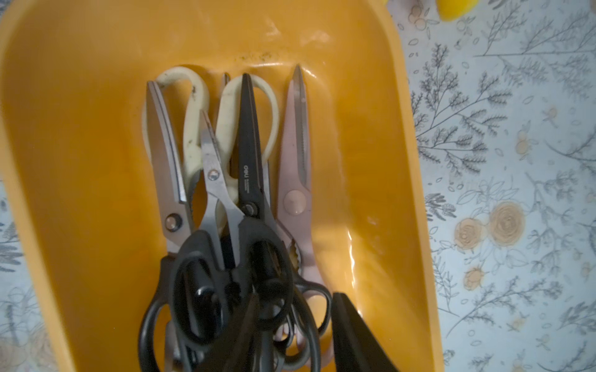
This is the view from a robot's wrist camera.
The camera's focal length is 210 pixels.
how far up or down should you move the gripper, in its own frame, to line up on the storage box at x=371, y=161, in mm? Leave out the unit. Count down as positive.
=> -44
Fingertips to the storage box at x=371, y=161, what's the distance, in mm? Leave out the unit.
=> 85
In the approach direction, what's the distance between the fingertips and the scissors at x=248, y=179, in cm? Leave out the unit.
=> 4.4
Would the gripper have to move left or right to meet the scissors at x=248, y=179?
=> left
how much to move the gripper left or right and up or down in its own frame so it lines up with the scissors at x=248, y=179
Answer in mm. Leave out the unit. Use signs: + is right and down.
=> (-27, -38)
